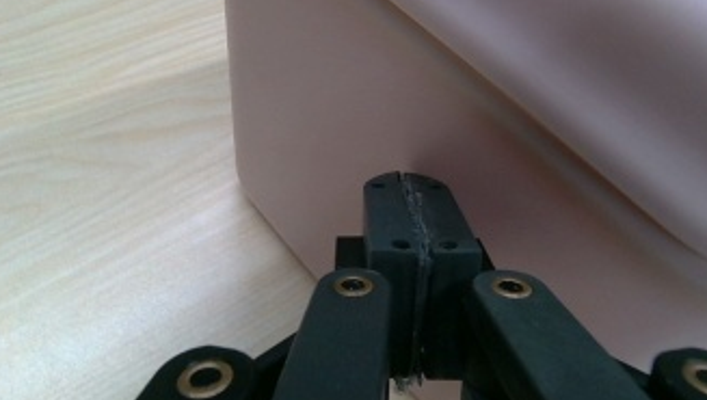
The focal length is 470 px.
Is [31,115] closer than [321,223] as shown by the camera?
No

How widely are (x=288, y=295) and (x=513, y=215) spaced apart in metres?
0.12

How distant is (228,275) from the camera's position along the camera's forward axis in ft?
0.60

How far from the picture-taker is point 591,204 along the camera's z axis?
75 millimetres

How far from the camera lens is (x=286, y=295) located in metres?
0.18

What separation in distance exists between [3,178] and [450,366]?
0.20 metres

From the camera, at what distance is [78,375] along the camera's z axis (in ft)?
0.51

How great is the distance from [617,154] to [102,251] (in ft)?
0.58

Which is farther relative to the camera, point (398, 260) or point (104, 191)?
point (104, 191)

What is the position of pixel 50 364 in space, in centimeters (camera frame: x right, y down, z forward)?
(-9.9, 5.4, 15.6)

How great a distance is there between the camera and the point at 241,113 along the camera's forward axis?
0.18 metres

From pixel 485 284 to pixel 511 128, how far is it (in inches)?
1.05

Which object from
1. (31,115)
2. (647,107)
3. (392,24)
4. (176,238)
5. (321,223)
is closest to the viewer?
(647,107)

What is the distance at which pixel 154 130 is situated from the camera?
21.8 centimetres

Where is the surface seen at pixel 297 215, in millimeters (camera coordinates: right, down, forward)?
(-21, 6, 178)

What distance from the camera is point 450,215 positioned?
0.292 ft

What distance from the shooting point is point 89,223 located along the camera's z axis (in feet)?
0.61

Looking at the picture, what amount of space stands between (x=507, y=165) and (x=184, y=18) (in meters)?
0.24

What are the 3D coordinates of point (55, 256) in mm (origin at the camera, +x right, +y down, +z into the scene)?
(-111, 21, 177)

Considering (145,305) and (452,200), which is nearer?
(452,200)

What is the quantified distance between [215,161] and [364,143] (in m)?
0.12

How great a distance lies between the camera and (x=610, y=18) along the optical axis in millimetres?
61

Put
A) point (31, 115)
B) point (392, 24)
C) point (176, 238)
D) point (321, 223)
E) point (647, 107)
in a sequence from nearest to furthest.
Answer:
point (647, 107) < point (392, 24) < point (321, 223) < point (176, 238) < point (31, 115)
